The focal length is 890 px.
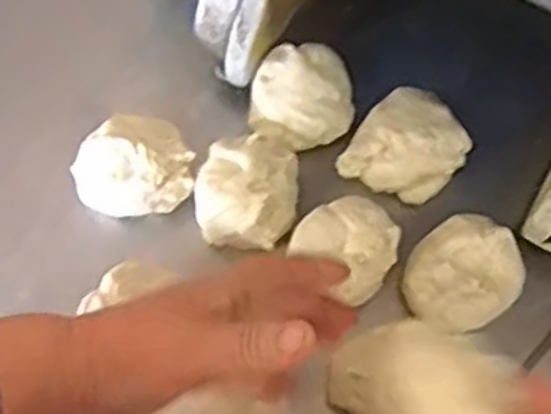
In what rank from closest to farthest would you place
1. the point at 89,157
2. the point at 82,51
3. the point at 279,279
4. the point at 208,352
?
the point at 208,352 → the point at 279,279 → the point at 89,157 → the point at 82,51

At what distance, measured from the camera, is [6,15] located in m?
0.65

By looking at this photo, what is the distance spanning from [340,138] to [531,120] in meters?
0.13

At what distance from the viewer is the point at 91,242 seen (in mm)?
572

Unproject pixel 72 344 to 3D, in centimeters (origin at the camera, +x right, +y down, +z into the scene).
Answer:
(-8.6, 5.8, 37.8)

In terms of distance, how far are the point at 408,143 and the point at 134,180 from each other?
173mm

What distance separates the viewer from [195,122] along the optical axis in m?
0.62

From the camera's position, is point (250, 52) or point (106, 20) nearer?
point (250, 52)

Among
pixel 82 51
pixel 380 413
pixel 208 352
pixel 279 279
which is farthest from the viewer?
pixel 82 51

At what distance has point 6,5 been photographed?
0.65m

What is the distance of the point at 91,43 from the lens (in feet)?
2.05

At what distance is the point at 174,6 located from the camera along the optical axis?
24.94 inches

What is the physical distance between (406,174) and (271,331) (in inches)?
8.88

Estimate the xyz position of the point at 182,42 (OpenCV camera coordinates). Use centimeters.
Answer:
(-6.3, -11.2, 61.0)

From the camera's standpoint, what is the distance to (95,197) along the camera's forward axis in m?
0.56

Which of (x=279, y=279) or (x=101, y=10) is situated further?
(x=101, y=10)

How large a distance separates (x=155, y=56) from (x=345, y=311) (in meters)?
0.24

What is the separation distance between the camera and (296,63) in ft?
1.90

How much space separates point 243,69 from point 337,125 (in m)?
0.07

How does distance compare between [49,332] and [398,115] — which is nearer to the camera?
[49,332]

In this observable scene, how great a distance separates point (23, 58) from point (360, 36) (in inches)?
9.41

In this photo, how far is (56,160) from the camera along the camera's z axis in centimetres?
59.6

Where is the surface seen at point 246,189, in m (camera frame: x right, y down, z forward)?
(-0.018, -0.011, 0.540)
